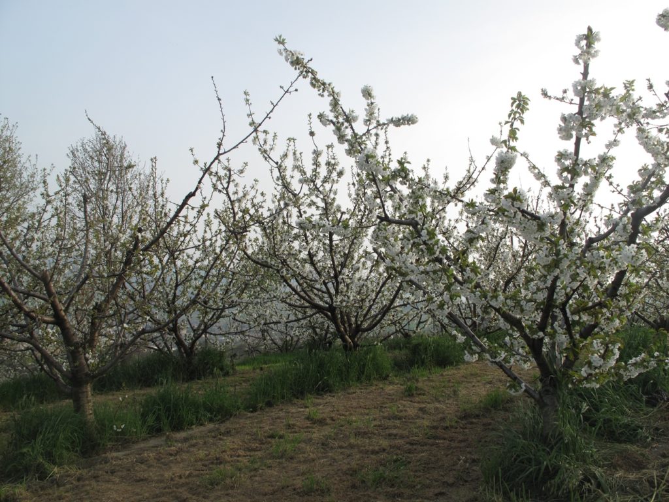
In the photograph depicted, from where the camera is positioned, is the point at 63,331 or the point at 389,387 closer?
the point at 63,331

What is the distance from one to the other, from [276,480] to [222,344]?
524 centimetres

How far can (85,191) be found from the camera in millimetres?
5141

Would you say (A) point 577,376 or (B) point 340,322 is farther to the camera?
(B) point 340,322

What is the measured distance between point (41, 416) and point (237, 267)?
3.85 metres

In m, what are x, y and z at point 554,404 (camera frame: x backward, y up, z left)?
(-3.44, -1.06, -1.52)

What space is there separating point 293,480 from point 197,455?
0.99m

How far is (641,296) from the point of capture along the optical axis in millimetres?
4832

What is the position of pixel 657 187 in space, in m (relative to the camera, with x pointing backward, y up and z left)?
(-3.32, 0.43, -2.16)

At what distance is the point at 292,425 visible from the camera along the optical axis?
460 centimetres

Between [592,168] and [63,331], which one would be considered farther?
[63,331]

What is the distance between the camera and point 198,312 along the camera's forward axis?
7.15m

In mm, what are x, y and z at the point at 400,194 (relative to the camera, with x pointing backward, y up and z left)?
(-3713, 422, -495)

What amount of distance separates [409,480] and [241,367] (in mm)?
4618

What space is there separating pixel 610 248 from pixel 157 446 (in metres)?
3.90

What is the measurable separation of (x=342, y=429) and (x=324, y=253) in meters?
2.92

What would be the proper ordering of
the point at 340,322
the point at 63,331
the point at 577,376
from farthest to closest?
the point at 340,322, the point at 63,331, the point at 577,376

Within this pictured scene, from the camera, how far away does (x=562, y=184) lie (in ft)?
10.7

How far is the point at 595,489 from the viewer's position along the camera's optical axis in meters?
2.83

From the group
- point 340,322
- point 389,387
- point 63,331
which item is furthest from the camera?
point 340,322

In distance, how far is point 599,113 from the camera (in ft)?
10.6

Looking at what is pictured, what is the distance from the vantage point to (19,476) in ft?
12.5

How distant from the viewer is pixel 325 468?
12.0 ft
